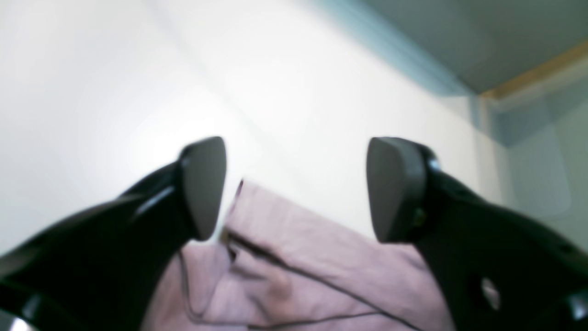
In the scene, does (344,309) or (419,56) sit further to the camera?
(419,56)

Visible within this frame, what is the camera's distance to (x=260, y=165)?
0.283 meters

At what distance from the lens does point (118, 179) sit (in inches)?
8.44

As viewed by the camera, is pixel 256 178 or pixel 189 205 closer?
pixel 189 205

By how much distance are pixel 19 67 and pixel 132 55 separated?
89 mm

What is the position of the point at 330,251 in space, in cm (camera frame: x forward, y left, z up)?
(28.9, -3.7, -9.6)

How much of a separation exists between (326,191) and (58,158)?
26.0cm

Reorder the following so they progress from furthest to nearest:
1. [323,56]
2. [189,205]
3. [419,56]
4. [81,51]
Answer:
[419,56]
[323,56]
[81,51]
[189,205]

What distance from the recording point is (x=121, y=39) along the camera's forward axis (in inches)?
10.23

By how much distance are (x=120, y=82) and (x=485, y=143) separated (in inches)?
28.08

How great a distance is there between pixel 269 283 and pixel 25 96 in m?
0.268

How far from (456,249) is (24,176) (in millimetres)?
280

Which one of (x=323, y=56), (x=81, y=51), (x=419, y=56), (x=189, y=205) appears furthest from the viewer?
(x=419, y=56)

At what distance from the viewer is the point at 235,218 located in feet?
0.817

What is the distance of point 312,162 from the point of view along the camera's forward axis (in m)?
0.319

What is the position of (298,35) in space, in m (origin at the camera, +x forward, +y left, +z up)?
(0.395, 0.001, 0.210)

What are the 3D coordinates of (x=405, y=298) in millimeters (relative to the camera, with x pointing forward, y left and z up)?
(321, -138, -168)

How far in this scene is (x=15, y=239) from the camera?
0.172 meters

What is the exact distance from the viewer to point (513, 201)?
22.94 inches

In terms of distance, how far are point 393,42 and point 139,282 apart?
0.607 metres

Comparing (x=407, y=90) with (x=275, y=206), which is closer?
(x=275, y=206)

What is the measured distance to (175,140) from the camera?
0.249m

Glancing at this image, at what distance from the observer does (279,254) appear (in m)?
0.258
